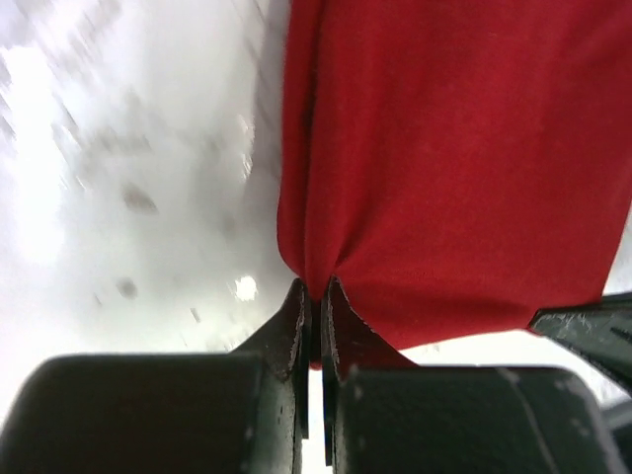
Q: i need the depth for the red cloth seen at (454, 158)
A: The camera sees the red cloth seen at (454, 158) at a depth of 0.157 metres.
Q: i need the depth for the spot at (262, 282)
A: The camera sees the spot at (262, 282) at a depth of 0.160 metres.
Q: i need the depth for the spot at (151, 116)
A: The camera sees the spot at (151, 116) at a depth of 0.119 metres.
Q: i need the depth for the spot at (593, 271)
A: The camera sees the spot at (593, 271) at a depth of 0.202 metres.
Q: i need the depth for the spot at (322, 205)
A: The camera sees the spot at (322, 205) at a depth of 0.138 metres.
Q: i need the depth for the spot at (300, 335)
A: The camera sees the spot at (300, 335) at a depth of 0.092 metres.
